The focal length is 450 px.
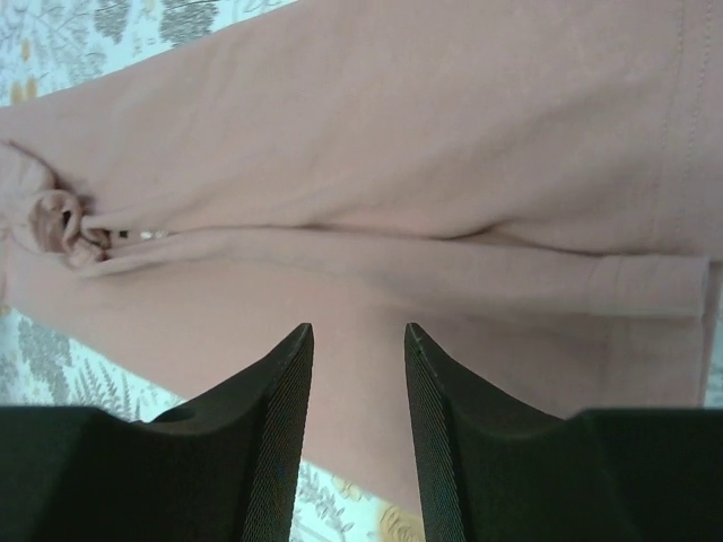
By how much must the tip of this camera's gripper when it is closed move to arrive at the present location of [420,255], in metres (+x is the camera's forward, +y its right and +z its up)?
(0.036, 0.026, 0.028)

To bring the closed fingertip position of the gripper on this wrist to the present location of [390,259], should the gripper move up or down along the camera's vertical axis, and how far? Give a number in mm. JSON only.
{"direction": "up", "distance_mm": 26}

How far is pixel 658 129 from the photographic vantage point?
0.133m

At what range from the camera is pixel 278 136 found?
22.8 cm

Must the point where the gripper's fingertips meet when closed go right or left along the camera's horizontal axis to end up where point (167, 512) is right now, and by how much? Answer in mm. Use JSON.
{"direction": "left", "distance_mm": 19}

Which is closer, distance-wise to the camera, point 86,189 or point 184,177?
point 184,177

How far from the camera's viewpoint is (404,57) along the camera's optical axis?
0.180 metres

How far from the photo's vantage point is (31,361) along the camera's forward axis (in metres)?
0.502

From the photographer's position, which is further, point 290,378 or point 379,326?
point 379,326

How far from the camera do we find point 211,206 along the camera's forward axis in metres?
0.267

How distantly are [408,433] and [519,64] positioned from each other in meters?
0.155

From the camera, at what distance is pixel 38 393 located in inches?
19.59

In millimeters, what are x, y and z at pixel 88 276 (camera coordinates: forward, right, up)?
(346, -215, 0)

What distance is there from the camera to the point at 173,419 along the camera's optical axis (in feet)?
0.237

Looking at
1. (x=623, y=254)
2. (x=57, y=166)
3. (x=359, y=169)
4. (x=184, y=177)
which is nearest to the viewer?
(x=623, y=254)

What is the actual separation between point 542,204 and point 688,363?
0.066 metres

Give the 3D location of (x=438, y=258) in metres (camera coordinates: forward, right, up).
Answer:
(0.180, 0.031, 0.007)

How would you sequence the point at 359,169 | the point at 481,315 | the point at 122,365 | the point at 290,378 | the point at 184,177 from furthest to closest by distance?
the point at 122,365 → the point at 184,177 → the point at 359,169 → the point at 481,315 → the point at 290,378

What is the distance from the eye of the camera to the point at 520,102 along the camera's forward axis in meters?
0.155

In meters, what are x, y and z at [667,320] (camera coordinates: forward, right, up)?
(0.135, 0.094, -0.014)

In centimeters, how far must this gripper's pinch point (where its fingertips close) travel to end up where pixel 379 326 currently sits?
5.3

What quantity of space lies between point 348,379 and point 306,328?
0.275ft

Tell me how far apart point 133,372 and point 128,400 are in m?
0.034

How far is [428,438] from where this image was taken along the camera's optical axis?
91mm

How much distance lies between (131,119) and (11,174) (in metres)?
0.222

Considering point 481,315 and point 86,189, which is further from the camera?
point 86,189

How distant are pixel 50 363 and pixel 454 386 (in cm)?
51.6
